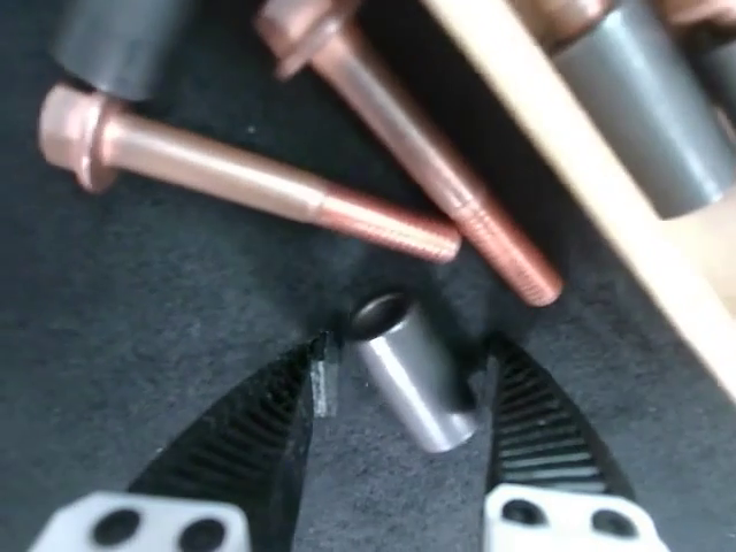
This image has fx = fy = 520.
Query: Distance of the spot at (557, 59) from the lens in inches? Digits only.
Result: 3.4
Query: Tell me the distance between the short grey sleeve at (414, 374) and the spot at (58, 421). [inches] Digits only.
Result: 4.2
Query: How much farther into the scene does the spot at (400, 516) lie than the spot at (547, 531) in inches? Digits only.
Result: 3.5
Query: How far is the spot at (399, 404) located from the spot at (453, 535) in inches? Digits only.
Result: 2.5
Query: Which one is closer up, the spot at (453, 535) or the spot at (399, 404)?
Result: spot at (399, 404)
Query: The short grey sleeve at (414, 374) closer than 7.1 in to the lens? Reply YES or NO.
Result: YES
